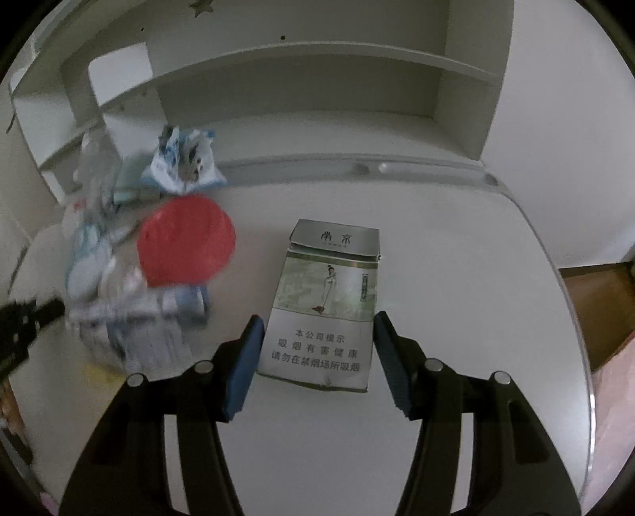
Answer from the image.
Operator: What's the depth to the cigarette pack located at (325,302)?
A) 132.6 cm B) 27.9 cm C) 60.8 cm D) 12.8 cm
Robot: D
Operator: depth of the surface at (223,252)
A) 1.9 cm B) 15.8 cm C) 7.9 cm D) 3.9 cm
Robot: B
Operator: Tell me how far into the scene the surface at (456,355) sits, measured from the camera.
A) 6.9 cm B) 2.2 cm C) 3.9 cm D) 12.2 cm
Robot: D
